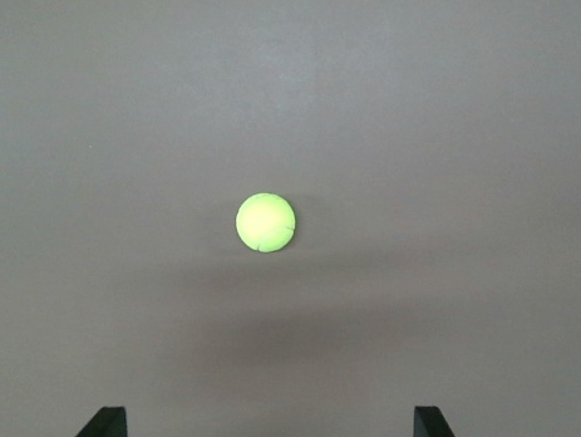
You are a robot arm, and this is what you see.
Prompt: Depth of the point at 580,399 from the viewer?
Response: Approx. 60.1 cm

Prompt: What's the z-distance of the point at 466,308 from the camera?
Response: Approx. 59.1 cm

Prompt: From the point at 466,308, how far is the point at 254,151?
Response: Approx. 32.1 cm

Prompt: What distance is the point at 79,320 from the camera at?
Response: Approx. 61.2 cm

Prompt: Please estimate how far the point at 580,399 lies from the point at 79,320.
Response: Approx. 64.3 cm

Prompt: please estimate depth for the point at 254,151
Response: Approx. 57.6 cm

